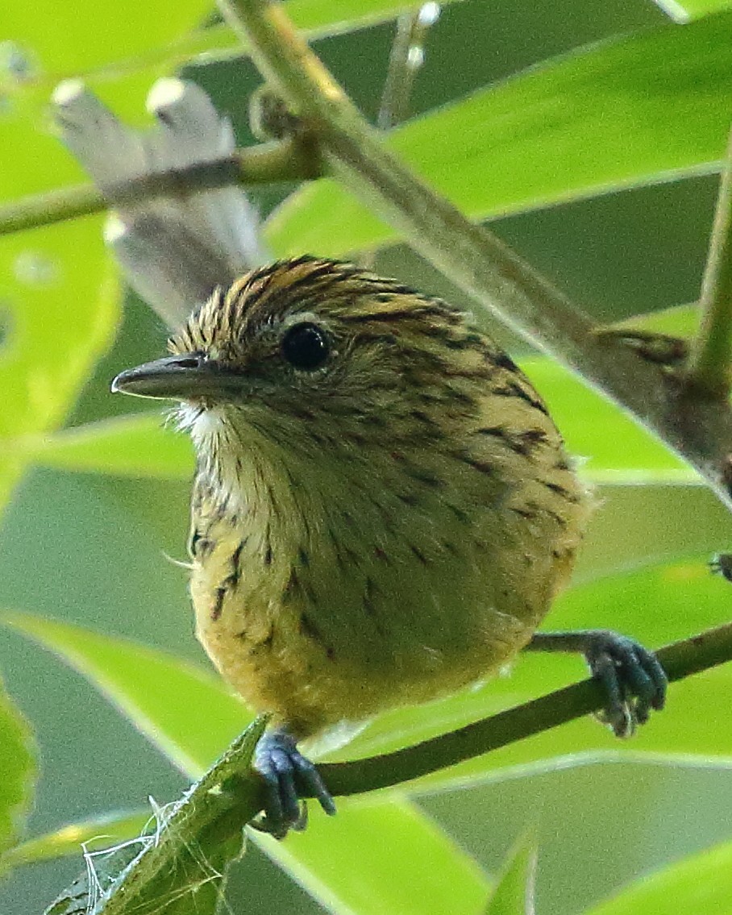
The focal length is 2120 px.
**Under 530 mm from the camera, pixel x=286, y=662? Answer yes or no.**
Yes.

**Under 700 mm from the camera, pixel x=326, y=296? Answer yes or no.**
Yes.

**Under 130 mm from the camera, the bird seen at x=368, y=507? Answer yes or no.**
No.

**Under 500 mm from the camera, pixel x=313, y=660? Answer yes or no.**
Yes.

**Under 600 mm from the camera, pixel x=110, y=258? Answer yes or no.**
Yes.

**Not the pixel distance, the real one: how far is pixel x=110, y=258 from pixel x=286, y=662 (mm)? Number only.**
57

